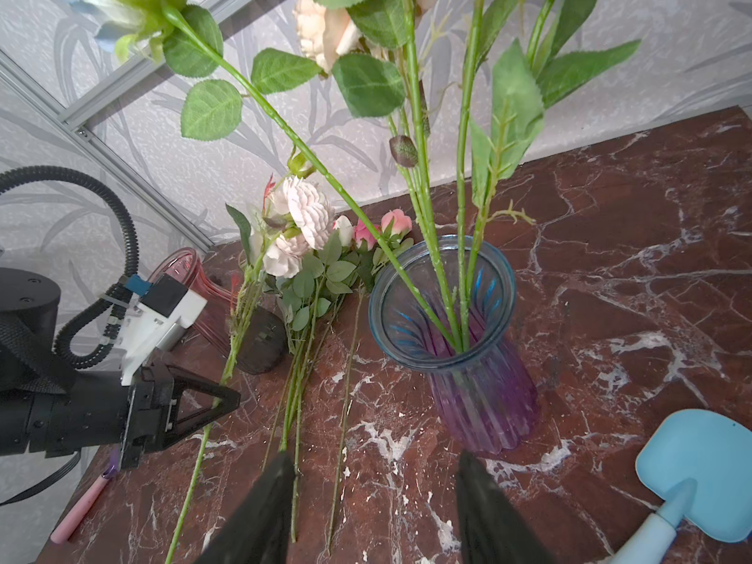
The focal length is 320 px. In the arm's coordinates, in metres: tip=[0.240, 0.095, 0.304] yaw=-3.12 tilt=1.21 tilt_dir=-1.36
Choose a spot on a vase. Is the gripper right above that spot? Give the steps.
Vase: pixel (482, 386)
Spot straight below the gripper: (507, 536)
Offset right in the picture ≈ 0.023 m (measured in the arm's xy plane; from this camera angle, the point appears left of the landing spot)
Offset up in the picture ≈ 0.079 m
Picture right, in the arm's axes = (cos(yaw), sin(yaw)) = (cos(-3.12), sin(-3.12)) = (-1.000, -0.022)
Picture up, in the arm's axes = (-sin(yaw), cos(yaw)) = (0.022, -1.000)
Move = offset right · picture right + offset up · picture up = 0.023 · (-1.000, -0.022) + 0.079 · (0.022, -1.000) = (-0.021, -0.080) m
Goal = tip + move = (0.240, 0.095) + (-0.021, -0.080) = (0.219, 0.015) m
Distance to move = √((-0.021)² + (-0.080)²) = 0.083 m
Lined up (within 0.02 m)? 0.083 ≥ 0.02, so no
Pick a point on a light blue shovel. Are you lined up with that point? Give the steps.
Light blue shovel: pixel (705, 463)
Spot straight below the gripper: (507, 536)
Offset right in the picture ≈ 0.171 m
Offset up in the picture ≈ 0.039 m
Picture right, in the arm's axes = (cos(yaw), sin(yaw)) = (cos(-3.12), sin(-3.12)) = (-1.000, -0.022)
Picture up, in the arm's axes = (-sin(yaw), cos(yaw)) = (0.022, -1.000)
Move = offset right · picture right + offset up · picture up = 0.171 · (-1.000, -0.022) + 0.039 · (0.022, -1.000) = (-0.170, -0.043) m
Goal = tip + move = (0.240, 0.095) + (-0.170, -0.043) = (0.070, 0.052) m
Distance to move = √((-0.170)² + (-0.043)²) = 0.175 m
Lined up (within 0.02 m)? 0.175 ≥ 0.02, so no
